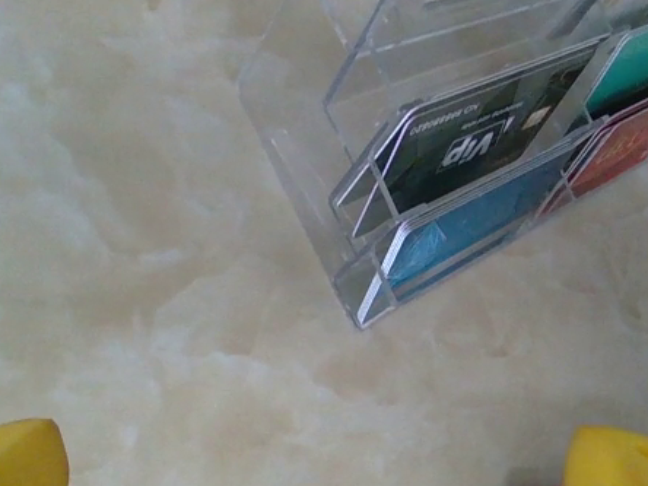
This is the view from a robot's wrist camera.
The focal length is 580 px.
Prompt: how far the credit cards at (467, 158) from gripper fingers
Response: Around 124mm

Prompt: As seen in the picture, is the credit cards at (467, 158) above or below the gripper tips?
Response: Above

